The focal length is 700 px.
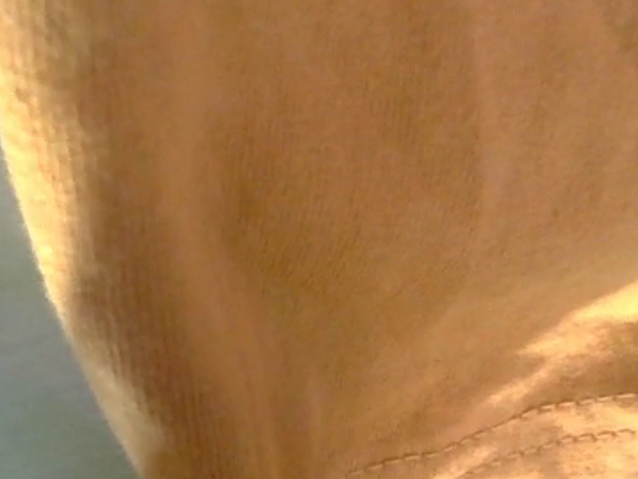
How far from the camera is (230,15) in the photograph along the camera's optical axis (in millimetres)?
58

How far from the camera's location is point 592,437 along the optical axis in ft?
0.388

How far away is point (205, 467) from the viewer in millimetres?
67

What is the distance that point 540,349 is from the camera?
11.0cm

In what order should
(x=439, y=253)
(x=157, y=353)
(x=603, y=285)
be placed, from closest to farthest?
(x=157, y=353) → (x=439, y=253) → (x=603, y=285)

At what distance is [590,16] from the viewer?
0.083 metres

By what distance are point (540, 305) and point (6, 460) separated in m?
0.073

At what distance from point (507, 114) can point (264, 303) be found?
3.4 cm

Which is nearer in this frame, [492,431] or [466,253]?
[466,253]

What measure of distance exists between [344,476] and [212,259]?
43 mm

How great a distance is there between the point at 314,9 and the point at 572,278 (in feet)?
0.191

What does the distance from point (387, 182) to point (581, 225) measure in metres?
0.035

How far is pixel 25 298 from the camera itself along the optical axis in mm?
56

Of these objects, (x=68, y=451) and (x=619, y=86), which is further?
(x=619, y=86)

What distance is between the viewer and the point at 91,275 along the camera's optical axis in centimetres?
5.7

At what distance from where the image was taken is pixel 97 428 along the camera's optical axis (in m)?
0.066

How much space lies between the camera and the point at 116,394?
0.062 m

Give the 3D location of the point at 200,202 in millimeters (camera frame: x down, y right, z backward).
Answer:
(-3, -11, -62)

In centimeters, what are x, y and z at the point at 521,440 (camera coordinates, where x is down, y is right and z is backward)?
(3.2, 3.2, -11.2)

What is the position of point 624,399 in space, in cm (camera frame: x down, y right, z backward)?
(2.8, 5.3, -12.4)

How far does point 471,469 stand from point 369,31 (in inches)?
2.77

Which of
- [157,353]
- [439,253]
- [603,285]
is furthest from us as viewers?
[603,285]
